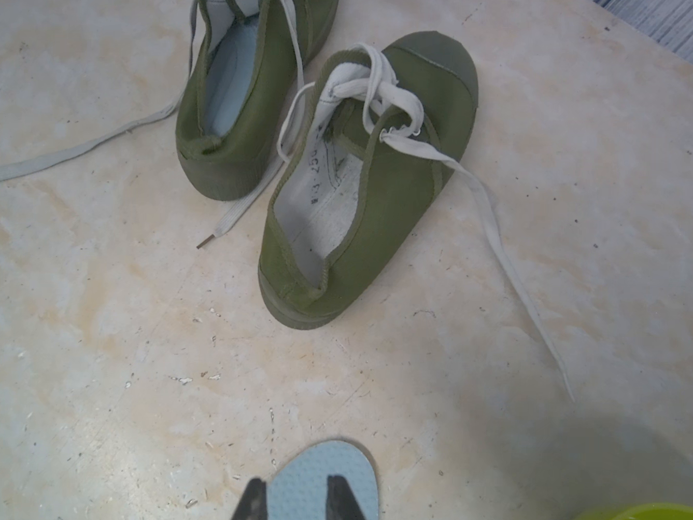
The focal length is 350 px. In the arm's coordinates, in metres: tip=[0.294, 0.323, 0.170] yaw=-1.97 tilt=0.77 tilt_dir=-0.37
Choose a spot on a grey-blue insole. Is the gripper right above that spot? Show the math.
Grey-blue insole: at (229, 73)
Going straight down, the gripper lands at: (307, 434)
Offset right in the image ≈ -0.062 m
Offset up in the image ≈ 0.253 m
Image right, in the arm's axes = (cos(yaw), sin(yaw)) = (cos(-1.97), sin(-1.97)) = (-0.389, -0.921)
Image up, in the arm's axes = (-sin(yaw), cos(yaw)) = (0.921, -0.389)
Move = offset right × image right + offset up × image up = -0.062 × (-0.389, -0.921) + 0.253 × (0.921, -0.389) = (0.257, -0.041) m
Goal = tip + move = (0.294, 0.323) + (0.257, -0.041) = (0.551, 0.282) m
Length of the move = √(0.257² + (-0.041)²) = 0.260 m
Lined up (within 0.02 m)? 0.260 ≥ 0.02, so no
